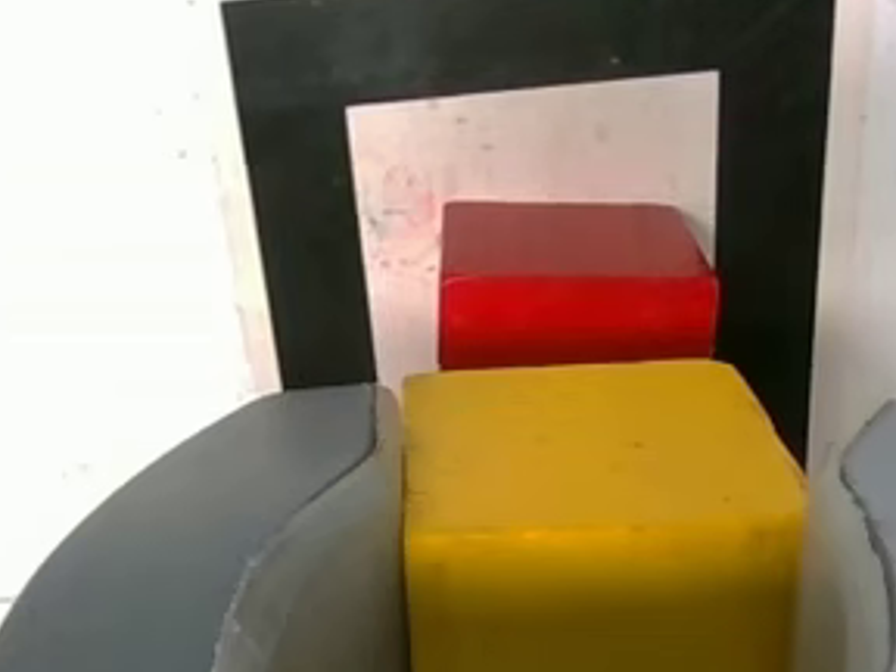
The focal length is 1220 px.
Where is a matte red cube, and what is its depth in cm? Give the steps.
Position in the image: (546, 281)
Endpoints: (440, 286), (717, 286)
Span in the image = 717 - 440 = 277 px
Real span ≈ 4.0 cm
Distance = focal length · real span / span in the image = 1220 · 4.0 / 277 = 17.6 cm
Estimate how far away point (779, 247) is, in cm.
21.1
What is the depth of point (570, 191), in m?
0.207
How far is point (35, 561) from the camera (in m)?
0.249
